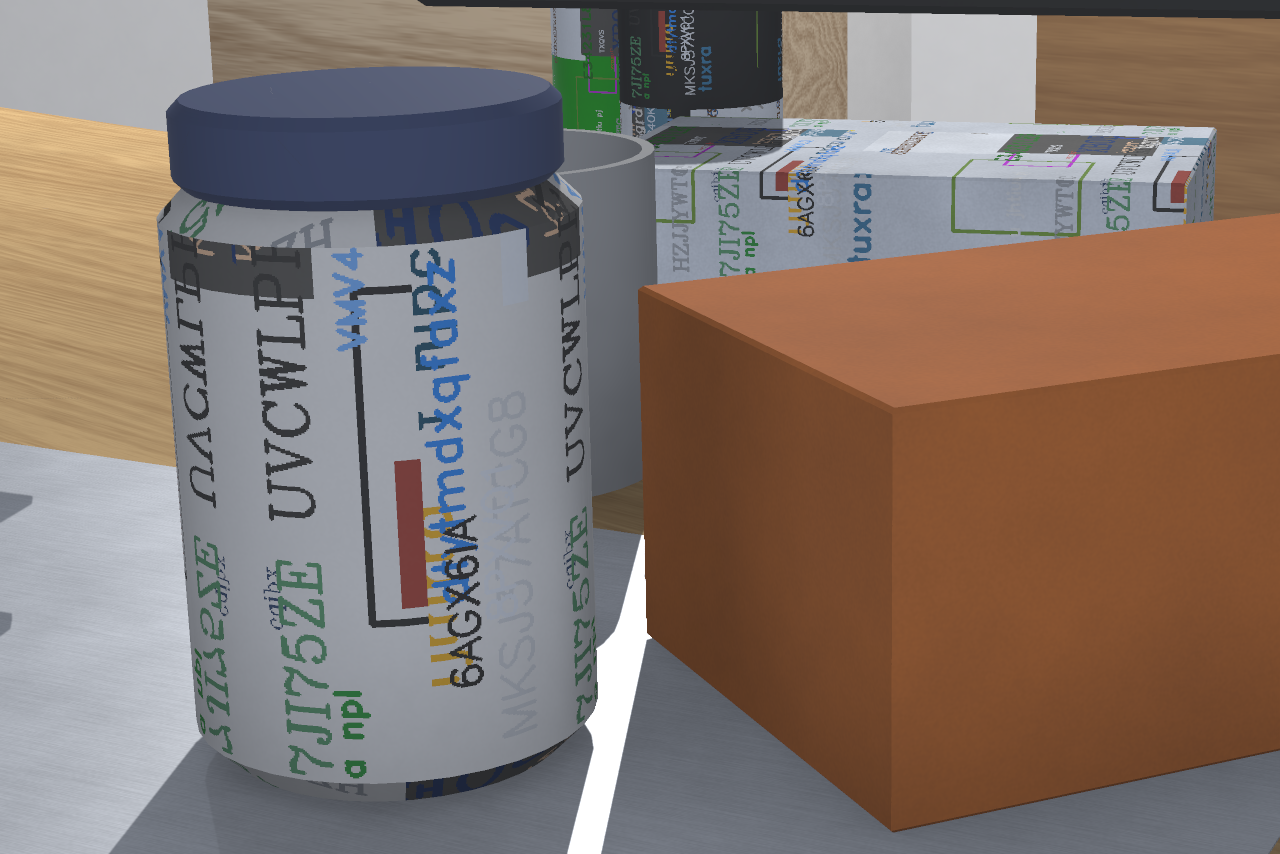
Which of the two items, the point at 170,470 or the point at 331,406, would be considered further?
the point at 170,470

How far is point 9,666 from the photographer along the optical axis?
0.484m

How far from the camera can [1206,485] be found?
0.407m

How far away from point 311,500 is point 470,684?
0.137 feet

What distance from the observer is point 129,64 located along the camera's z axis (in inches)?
175.63

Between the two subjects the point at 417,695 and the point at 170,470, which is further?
the point at 170,470

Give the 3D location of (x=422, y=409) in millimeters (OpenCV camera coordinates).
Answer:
(-35, -3, 393)

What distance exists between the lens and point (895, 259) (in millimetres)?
489

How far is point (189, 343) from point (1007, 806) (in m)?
0.157

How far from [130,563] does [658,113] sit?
0.286 meters

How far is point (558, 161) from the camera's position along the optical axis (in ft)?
1.348

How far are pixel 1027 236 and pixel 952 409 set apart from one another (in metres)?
0.270

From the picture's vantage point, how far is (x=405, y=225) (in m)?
0.388

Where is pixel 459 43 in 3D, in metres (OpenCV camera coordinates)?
(-0.159, -0.339, 2.144)

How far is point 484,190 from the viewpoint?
0.393m

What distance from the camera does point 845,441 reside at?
1.300ft

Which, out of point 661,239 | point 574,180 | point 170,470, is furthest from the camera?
point 661,239

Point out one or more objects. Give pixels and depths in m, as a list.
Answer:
- jar (381, 426): 0.393 m
